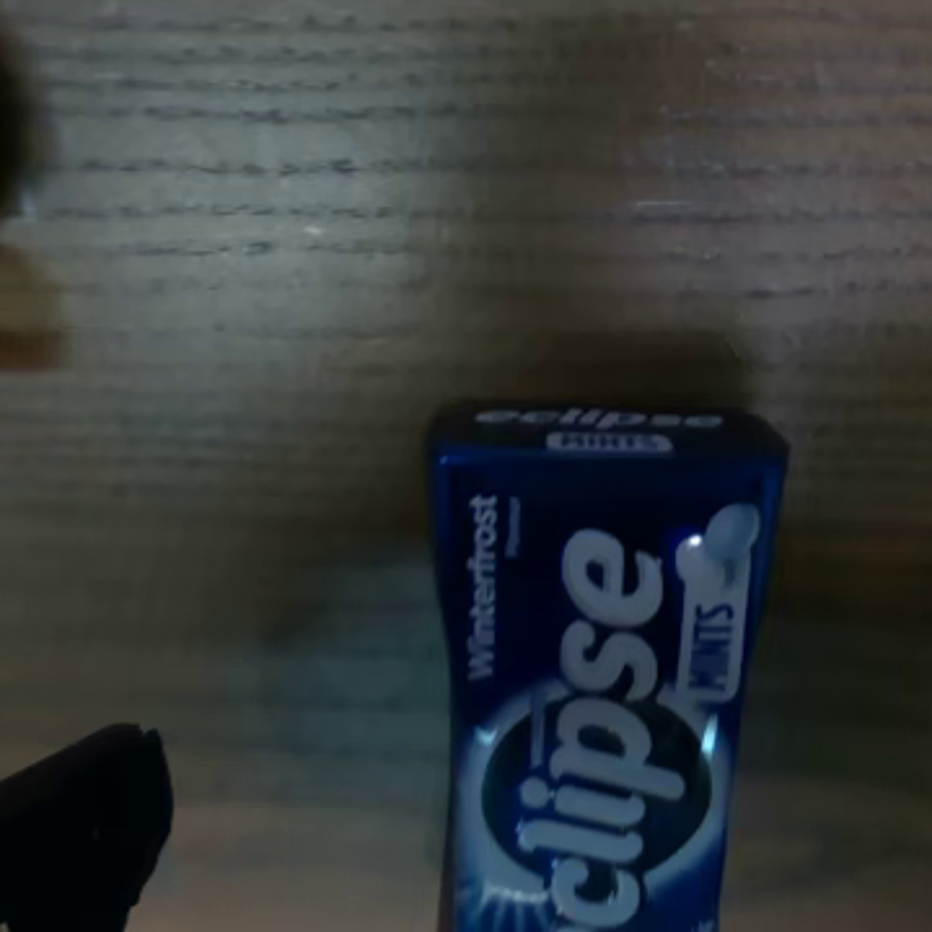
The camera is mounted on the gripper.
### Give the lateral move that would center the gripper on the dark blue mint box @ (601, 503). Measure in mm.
The arm's lateral step to align the jaws with the dark blue mint box @ (601, 503) is 2 mm right.

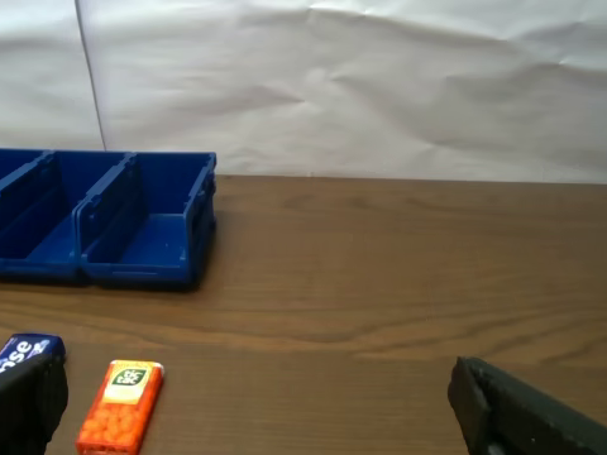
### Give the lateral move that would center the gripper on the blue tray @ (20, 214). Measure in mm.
The arm's lateral step to align the jaws with the blue tray is 255 mm left.

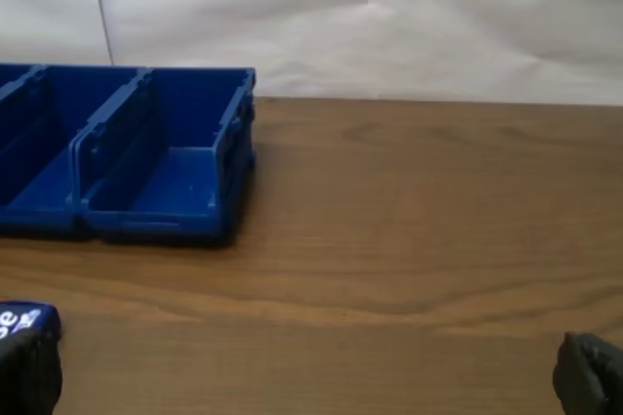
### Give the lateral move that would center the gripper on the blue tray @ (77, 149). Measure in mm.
The arm's lateral step to align the jaws with the blue tray is 167 mm left.

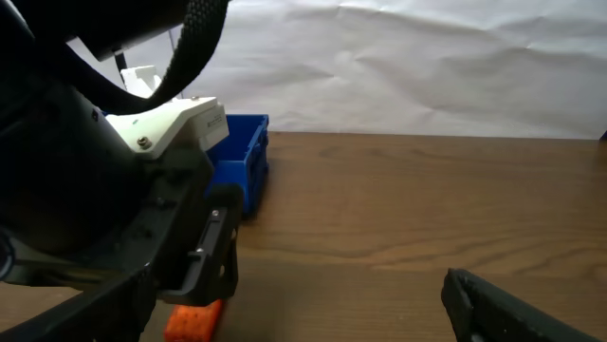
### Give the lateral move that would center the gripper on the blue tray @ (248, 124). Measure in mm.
The arm's lateral step to align the jaws with the blue tray is 105 mm left.

